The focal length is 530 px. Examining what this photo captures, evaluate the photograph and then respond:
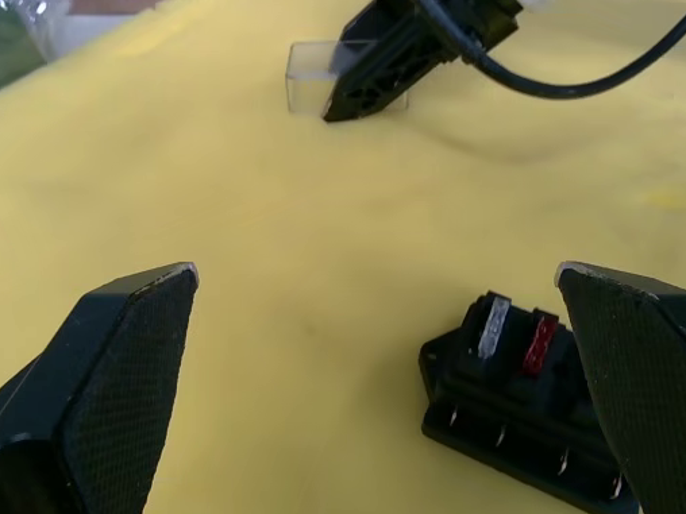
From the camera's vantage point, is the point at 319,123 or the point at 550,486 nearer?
the point at 550,486

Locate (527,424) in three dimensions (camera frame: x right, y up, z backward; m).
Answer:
(0.052, -0.047, -0.150)

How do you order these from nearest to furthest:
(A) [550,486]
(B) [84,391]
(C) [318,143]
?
(B) [84,391], (A) [550,486], (C) [318,143]

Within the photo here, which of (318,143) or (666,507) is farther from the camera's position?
(318,143)

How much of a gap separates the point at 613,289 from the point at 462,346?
0.077 m

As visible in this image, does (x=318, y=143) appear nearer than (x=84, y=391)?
No

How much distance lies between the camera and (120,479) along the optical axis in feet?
0.221

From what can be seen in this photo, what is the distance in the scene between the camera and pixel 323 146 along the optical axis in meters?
0.248

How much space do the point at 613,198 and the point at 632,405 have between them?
165mm

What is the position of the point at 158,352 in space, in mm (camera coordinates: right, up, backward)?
(-28, -15, -81)

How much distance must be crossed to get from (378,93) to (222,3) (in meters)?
0.162

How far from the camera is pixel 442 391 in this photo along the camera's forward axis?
0.516 ft

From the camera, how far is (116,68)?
29.7 centimetres

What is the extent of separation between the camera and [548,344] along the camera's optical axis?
0.155m

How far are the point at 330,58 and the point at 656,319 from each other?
8.68 inches

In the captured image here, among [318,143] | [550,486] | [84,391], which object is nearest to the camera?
[84,391]

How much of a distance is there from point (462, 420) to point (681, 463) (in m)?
0.096

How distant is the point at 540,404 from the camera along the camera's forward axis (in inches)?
5.79

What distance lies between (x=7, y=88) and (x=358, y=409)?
0.271 m

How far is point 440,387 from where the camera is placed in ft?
0.515

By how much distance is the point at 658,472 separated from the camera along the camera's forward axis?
0.241 ft

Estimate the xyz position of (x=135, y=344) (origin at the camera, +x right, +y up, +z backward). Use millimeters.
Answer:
(-28, -12, -71)

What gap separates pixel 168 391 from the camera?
0.086 meters
